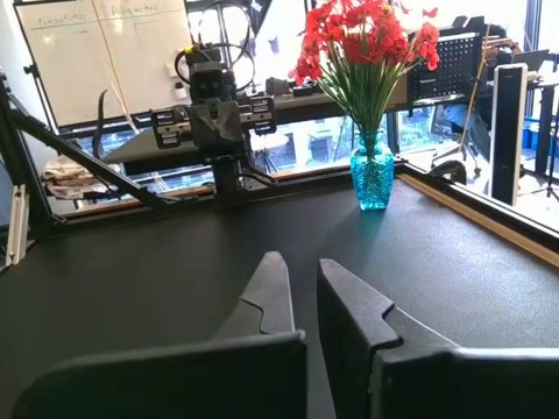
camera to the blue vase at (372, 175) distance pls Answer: It's 62.1 centimetres away.
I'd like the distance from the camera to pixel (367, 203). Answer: Roughly 63.9 centimetres from the viewpoint.
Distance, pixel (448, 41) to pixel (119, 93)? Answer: About 241.0 centimetres apart.
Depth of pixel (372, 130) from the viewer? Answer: About 60.4 centimetres from the camera.
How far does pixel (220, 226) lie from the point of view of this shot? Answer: Estimated at 65.3 centimetres.
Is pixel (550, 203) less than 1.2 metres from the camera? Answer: No
